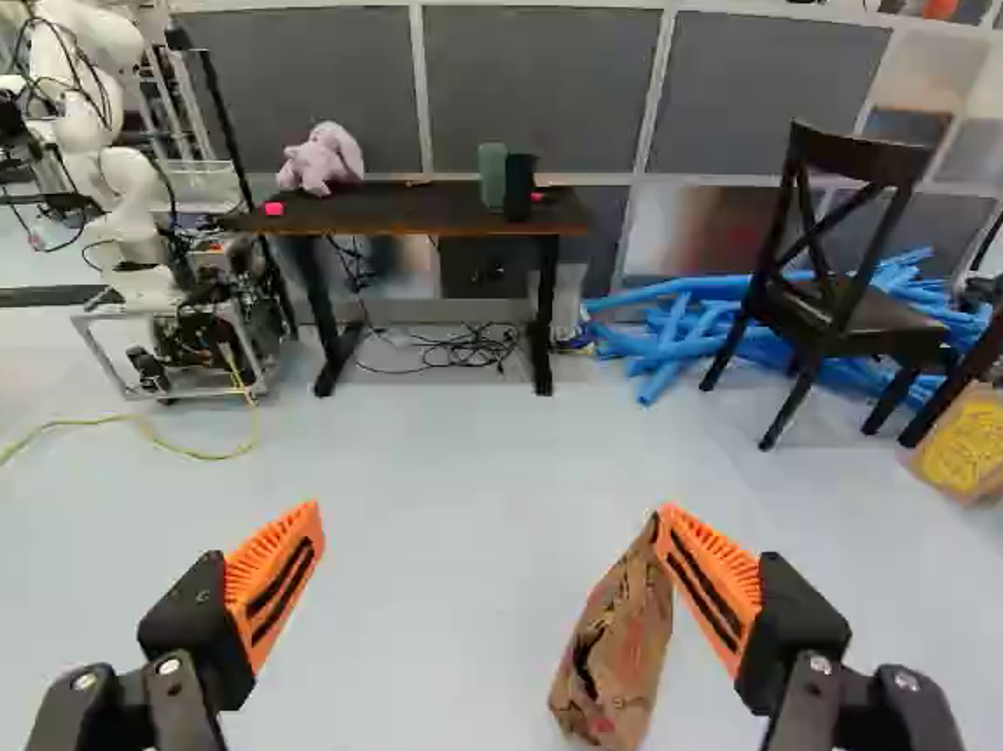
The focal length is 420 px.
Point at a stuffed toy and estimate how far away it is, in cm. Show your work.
Pixel: (329, 156)
Edge pixels: (276, 181), (357, 143)
Size in pixels = √((357 - 276)² + (181 - 143)²) = 89 px
Physical size ≈ 32.6 cm
Depth = focal length × physical size / size in pixels = 420 × 32.6 / 89 = 153.8 cm
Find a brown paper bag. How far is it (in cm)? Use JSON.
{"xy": [582, 702], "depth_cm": 67.2}
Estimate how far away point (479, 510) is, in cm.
127.6
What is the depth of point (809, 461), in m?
1.439
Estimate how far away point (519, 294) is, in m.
2.109
